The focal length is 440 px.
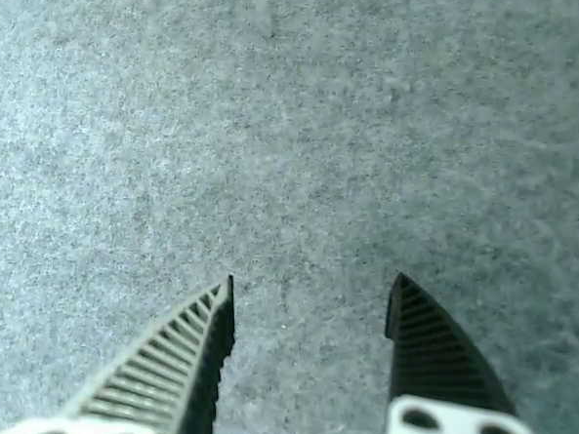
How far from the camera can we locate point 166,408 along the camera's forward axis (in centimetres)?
8.1

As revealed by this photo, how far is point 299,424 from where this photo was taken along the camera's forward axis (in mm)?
195

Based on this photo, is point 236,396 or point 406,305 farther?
point 236,396

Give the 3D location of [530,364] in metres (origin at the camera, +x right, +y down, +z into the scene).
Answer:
(0.097, 0.059, 0.179)

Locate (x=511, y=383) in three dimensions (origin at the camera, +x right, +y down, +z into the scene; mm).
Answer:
(89, 67, 180)

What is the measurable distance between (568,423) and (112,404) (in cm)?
17.4

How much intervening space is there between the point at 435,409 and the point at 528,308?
12.9 centimetres

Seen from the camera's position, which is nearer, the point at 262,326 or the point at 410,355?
the point at 410,355

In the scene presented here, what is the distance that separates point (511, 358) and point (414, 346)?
0.11 metres

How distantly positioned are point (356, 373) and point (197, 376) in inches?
4.67

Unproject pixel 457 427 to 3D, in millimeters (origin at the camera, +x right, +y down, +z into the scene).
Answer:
(27, 34, 73)

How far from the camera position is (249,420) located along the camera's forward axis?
0.660ft

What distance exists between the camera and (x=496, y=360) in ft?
0.60

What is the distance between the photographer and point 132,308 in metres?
0.23

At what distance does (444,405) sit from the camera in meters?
0.08

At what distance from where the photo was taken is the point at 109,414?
0.08 meters

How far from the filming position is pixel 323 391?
195 millimetres

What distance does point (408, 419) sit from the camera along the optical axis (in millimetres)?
76

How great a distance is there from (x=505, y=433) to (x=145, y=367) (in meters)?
0.07
